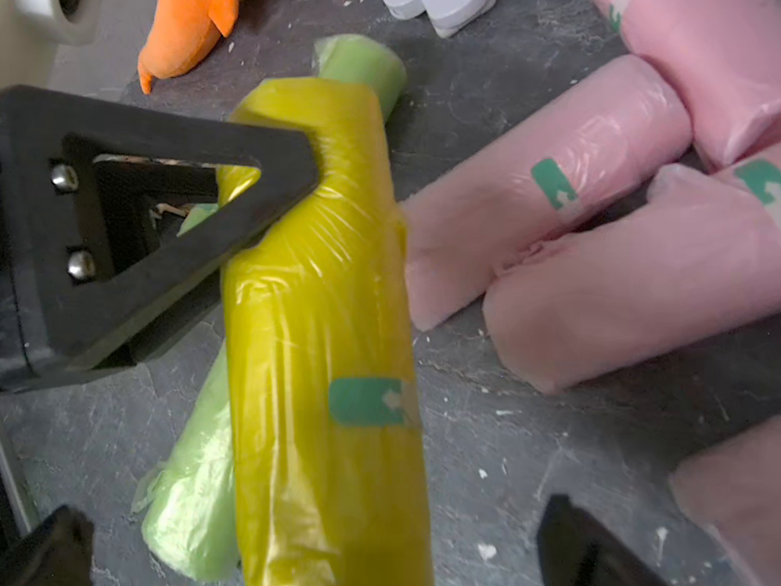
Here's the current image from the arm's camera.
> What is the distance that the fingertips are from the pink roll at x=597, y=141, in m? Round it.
0.18 meters away.
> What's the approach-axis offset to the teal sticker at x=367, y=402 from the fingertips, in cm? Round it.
Around 3 centimeters to go.
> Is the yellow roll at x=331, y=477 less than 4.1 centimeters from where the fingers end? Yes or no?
Yes
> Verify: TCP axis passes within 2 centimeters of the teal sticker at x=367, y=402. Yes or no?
Yes
